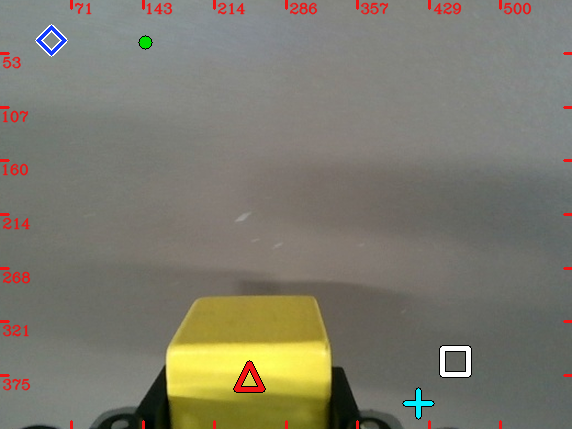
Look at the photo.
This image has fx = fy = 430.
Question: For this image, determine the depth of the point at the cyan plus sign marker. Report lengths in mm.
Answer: 218 mm

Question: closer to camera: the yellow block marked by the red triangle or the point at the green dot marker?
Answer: the yellow block marked by the red triangle

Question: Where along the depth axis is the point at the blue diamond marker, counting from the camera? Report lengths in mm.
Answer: 184 mm

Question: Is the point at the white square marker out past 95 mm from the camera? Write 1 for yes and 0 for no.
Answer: 1

